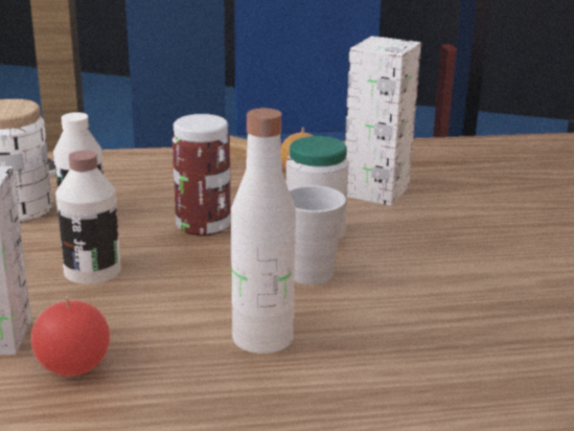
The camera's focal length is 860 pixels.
The spot at pixel (250, 298) is how far from the camera?
(A) 31.7 inches
(B) 54.6 inches
-> A
what is distance of the spot at pixel (274, 278) to the camera
(A) 16.7 inches
(B) 31.4 inches
(C) 59.0 inches
-> B
Please report the distance between the lens and the bottle at (88, 222).
(A) 36.0 inches
(B) 22.4 inches
-> A
Looking at this photo, is the spot at pixel (462, 77) or the box at (381, 117) farther from where the picture was taken?
(A) the box at (381, 117)
(B) the spot at pixel (462, 77)
-> B
Range to the jar at (17, 148)?
(A) 9.2 inches
(B) 40.8 inches
(C) 19.4 inches
(D) 4.4 inches
-> B
Distance of the bottle at (88, 222) relative to the spot at pixel (42, 280)?
(A) 2.1 inches
(B) 11.7 inches
(C) 3.7 inches
(D) 6.6 inches
-> C
